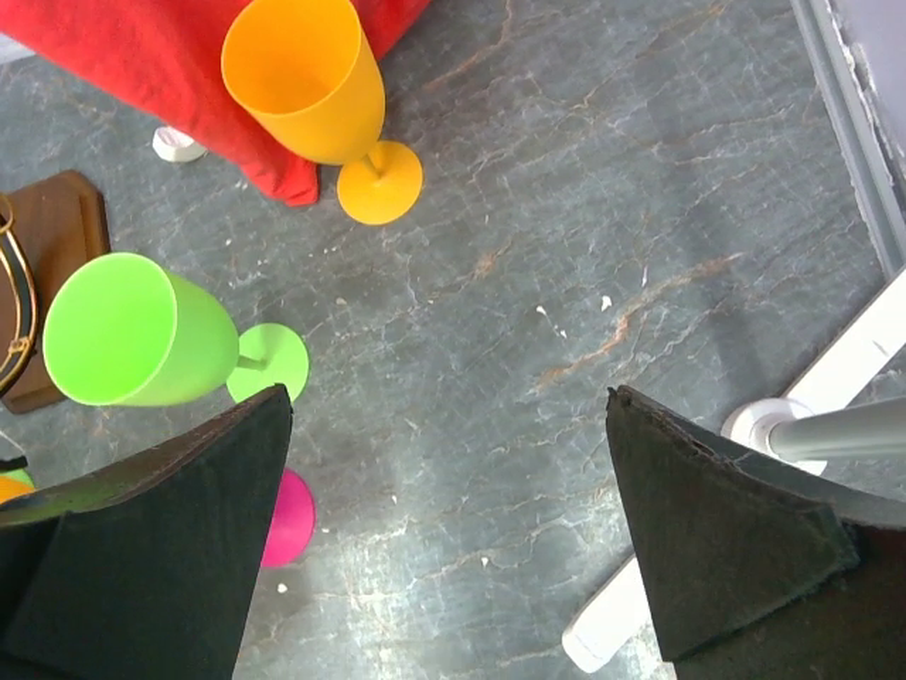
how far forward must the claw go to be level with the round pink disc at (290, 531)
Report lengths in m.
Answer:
Approximately 0.072 meters.
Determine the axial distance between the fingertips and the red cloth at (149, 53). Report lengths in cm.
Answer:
It's 23.7 centimeters.
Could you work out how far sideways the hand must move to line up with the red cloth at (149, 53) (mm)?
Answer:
Just about 167 millimeters left.
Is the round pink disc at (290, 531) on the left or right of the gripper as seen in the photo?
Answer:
left
